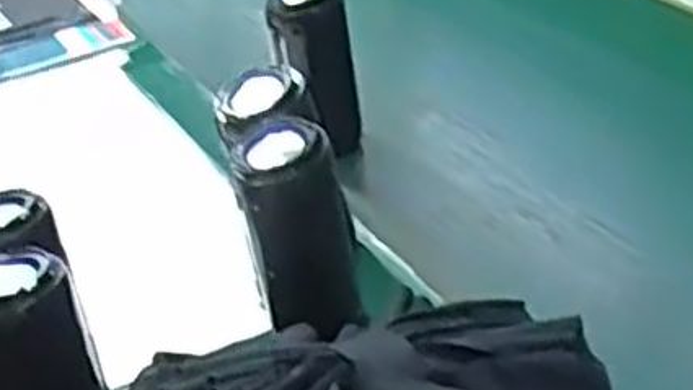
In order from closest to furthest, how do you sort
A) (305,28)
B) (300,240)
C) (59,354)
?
(59,354) < (300,240) < (305,28)

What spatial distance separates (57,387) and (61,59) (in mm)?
549

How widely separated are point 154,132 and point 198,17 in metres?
0.173

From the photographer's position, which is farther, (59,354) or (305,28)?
(305,28)

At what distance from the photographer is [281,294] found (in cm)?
66.6

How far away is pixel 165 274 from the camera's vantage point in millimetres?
1167

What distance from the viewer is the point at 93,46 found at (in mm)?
1081

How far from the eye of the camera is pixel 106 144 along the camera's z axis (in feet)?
3.577

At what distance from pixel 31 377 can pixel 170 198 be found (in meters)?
0.610

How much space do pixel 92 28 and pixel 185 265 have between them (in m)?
0.270

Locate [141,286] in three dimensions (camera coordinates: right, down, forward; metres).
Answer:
(-0.216, 0.096, 1.156)

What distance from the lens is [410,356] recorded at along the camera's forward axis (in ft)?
1.573

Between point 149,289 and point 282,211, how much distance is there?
562 millimetres

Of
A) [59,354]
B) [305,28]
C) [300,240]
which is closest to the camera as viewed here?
[59,354]

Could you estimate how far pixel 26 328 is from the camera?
0.531 meters

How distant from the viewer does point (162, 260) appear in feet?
3.809

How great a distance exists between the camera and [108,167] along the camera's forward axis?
1098 mm

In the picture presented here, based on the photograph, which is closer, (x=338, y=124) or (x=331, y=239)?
(x=331, y=239)

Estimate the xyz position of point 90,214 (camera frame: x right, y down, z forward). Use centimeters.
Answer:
(-25.7, 2.0, 110.0)

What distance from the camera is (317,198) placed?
0.634 m

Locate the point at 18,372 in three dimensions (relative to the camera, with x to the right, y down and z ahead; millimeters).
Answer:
(-164, 89, 546)

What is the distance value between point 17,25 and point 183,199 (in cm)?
24.6
